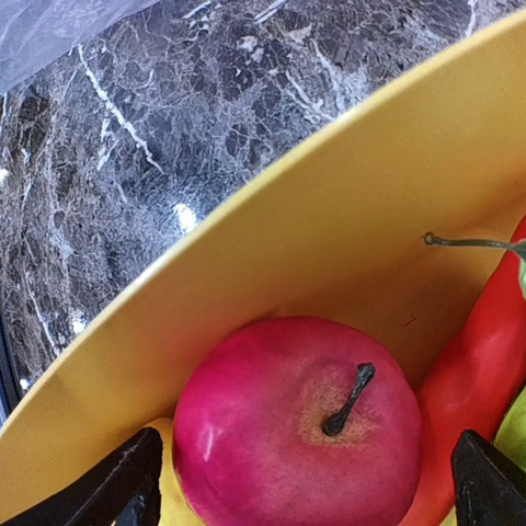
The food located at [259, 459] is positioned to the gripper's left.
